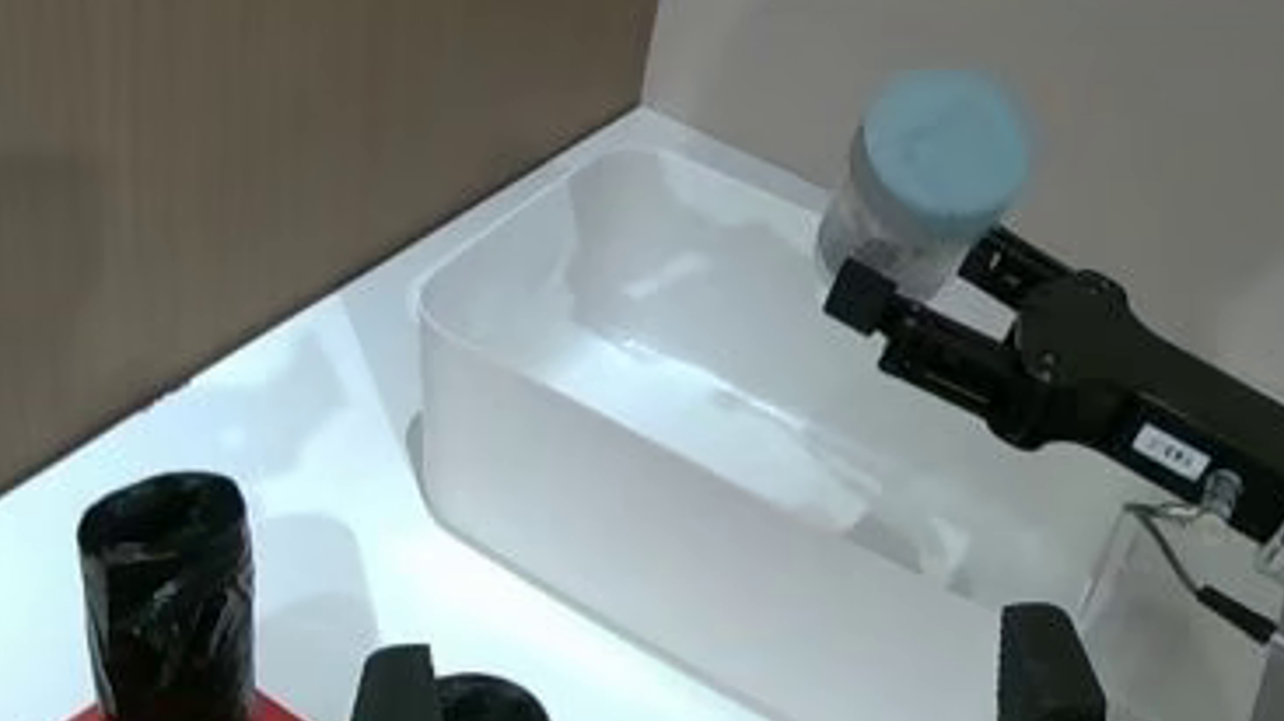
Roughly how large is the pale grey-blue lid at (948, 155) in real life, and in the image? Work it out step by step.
Physical size ≈ 5.2 cm
Edges: (855, 155), (1030, 155)
Apparent size = 1030 − 855 = 175 px
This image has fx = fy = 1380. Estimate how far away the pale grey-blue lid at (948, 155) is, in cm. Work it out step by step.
Depth = focal length × physical size / apparent size = 1380 × 5.2 / 175 = 41.0 cm
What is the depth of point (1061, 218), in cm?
84.8
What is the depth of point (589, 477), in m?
0.548
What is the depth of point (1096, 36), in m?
0.792
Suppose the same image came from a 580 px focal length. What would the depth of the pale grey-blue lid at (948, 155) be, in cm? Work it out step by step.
Depth = focal length × physical size / apparent size = 580 × 5.2 / 175 = 17.2 cm
